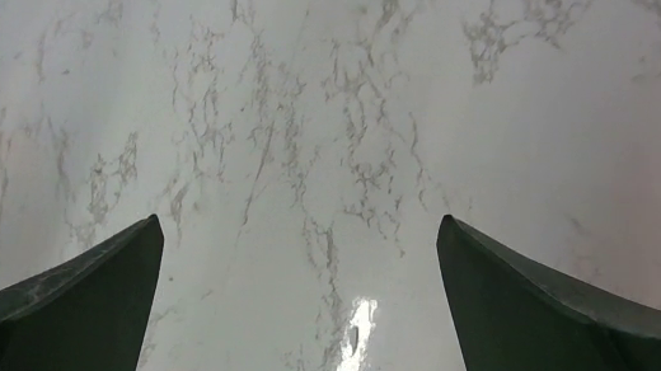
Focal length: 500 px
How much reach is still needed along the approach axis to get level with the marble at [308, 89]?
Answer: 21.5 cm
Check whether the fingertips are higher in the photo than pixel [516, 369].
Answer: yes
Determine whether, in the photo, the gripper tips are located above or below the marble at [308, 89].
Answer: below
